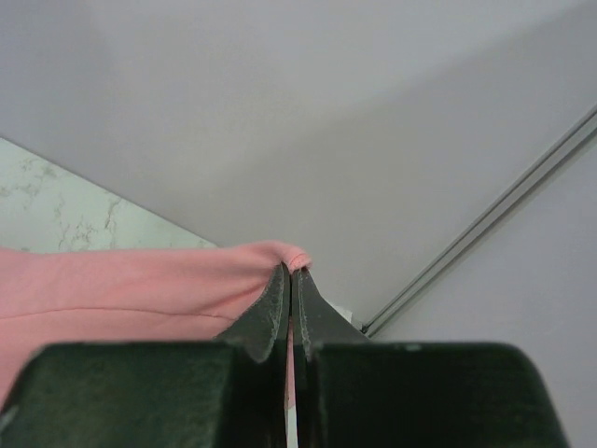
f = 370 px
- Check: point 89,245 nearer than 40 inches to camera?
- yes
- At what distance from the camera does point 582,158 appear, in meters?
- 0.52 meters.
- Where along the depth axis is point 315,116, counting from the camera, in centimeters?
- It's about 63 centimeters away.
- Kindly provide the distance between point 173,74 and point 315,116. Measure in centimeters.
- Looks like 26 centimeters.
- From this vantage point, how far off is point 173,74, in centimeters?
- I'd estimate 64 centimeters.
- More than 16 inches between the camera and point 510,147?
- yes
